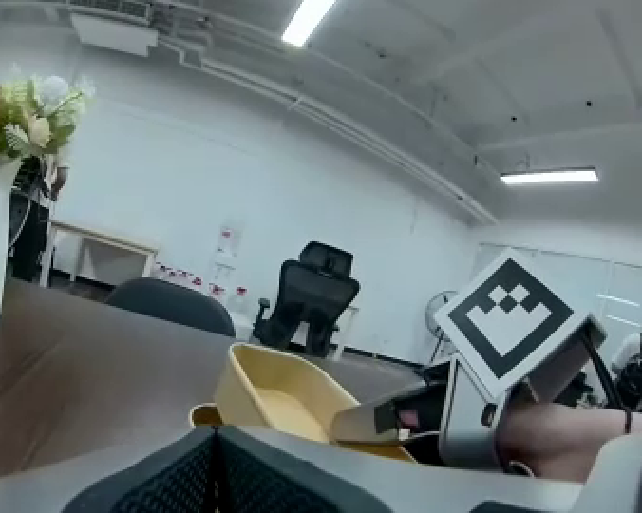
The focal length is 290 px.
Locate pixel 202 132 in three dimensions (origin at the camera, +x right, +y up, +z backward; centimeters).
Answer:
(-123.9, 144.8, -294.3)

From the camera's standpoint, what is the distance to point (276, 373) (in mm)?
264

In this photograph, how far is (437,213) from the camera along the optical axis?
4646 mm

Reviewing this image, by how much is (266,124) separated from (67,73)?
2.45 metres

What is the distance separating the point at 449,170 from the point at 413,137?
0.80m

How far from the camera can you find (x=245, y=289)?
126.63 inches

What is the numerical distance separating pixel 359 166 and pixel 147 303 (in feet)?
11.85

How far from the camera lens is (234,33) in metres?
2.56

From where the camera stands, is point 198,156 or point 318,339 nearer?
point 318,339

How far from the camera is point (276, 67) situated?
312.3 centimetres

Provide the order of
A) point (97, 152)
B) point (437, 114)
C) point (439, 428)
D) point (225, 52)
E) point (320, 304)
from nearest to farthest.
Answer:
point (439, 428) < point (320, 304) < point (97, 152) < point (225, 52) < point (437, 114)

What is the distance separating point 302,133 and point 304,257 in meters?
2.28

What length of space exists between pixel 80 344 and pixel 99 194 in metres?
3.03

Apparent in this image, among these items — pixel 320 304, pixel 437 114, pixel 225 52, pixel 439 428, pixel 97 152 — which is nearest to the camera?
pixel 439 428

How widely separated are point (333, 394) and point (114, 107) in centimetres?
359.9

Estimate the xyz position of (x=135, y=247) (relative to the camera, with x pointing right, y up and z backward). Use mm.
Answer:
(-1429, 96, -1936)

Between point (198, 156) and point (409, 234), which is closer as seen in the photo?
point (198, 156)

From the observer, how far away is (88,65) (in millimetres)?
2256

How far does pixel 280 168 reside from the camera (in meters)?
3.40

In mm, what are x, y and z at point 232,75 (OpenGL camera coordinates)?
(-777, 1914, -2678)

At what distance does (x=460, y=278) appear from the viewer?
16.369 feet

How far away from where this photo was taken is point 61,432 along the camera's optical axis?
144 mm
